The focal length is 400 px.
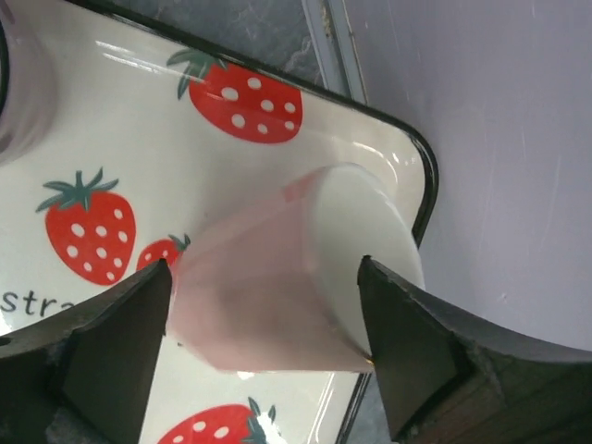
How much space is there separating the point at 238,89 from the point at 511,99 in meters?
0.135

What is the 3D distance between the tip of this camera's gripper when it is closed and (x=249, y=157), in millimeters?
102

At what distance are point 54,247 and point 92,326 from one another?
6.12 inches

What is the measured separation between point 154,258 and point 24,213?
0.236 feet

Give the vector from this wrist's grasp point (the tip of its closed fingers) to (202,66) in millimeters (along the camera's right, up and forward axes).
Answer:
(-38, 100, 59)

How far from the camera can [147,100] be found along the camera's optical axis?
8.23 inches

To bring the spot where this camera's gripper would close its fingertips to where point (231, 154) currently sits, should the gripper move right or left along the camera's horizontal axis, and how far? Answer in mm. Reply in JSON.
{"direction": "left", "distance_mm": 25}

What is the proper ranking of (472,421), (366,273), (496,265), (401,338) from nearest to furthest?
(472,421) → (401,338) → (366,273) → (496,265)

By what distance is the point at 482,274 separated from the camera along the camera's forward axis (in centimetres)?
25.6

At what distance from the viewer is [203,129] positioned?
22.2 centimetres

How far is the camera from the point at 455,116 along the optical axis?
0.229m

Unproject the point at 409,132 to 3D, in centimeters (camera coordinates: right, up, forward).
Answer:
(6.9, 5.4, 24.9)

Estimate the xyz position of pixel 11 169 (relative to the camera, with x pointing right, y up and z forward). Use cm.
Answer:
(-14.6, 2.7, 19.5)

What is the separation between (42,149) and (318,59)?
0.162 metres

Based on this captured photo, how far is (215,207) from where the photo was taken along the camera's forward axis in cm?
23.3

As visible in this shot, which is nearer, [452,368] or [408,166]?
[452,368]

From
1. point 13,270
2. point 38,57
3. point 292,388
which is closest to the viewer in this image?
point 38,57

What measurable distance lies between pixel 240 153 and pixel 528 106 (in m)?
0.144

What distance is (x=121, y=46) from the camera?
0.197 meters

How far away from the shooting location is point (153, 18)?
0.206m

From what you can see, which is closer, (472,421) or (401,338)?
(472,421)

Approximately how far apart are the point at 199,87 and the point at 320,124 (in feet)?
0.240

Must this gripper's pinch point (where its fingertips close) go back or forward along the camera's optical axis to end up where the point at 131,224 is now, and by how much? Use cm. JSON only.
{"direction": "forward", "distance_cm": 7.1}

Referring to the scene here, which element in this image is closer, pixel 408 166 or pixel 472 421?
pixel 472 421

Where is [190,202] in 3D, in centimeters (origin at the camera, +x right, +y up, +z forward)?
(-6.2, 1.1, 22.8)

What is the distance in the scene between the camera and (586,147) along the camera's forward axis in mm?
165

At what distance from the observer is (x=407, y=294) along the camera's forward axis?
10.7cm
